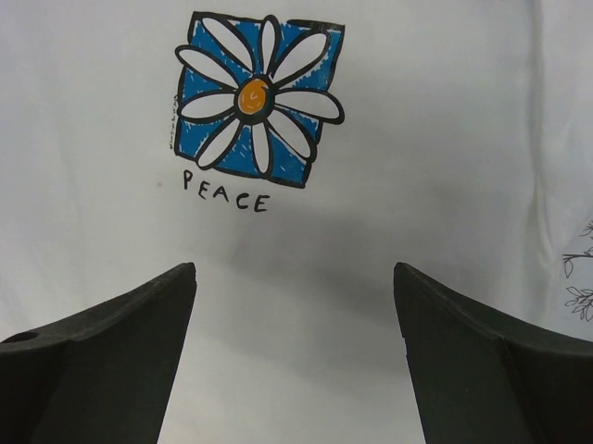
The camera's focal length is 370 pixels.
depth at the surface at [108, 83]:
19.1 cm
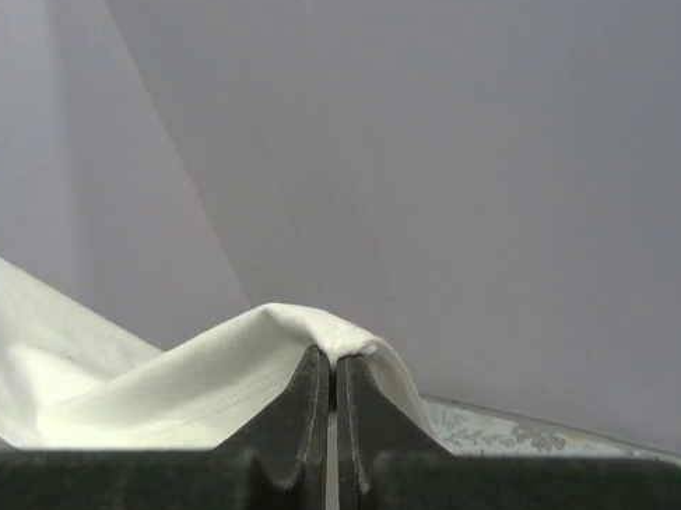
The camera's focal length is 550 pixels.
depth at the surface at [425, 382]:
94.9 cm
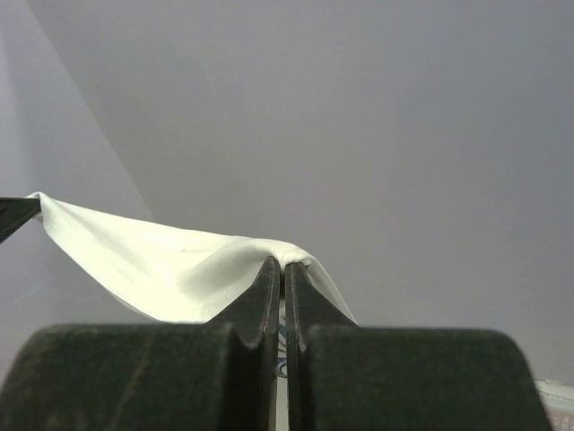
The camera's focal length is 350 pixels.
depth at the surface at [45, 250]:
75.9 cm
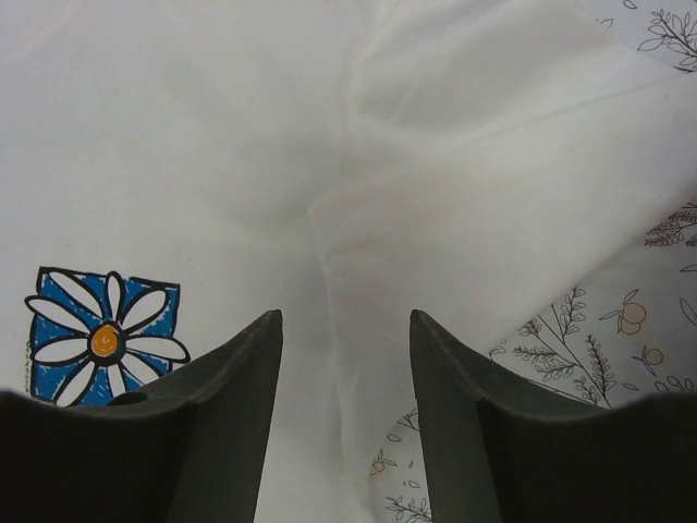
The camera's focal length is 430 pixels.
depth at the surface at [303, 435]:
19.7 cm
